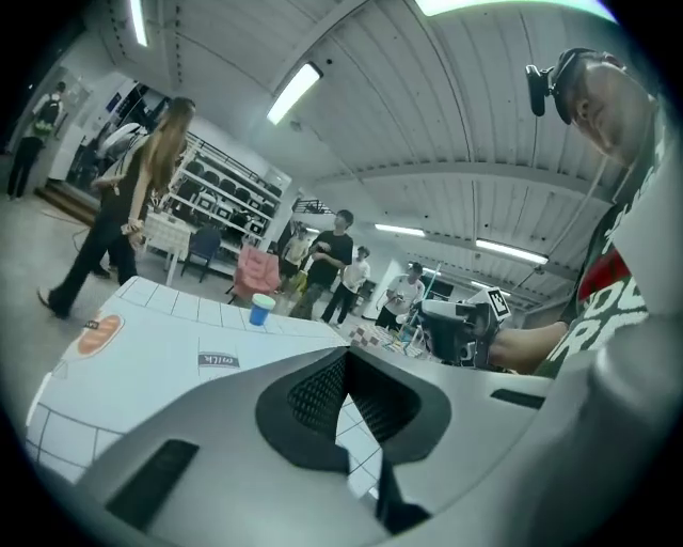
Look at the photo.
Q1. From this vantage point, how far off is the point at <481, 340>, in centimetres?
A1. 22 cm

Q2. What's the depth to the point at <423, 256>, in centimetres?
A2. 519 cm

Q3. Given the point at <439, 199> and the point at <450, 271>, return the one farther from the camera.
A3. the point at <450, 271>

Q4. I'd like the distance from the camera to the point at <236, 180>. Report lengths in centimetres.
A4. 252 cm

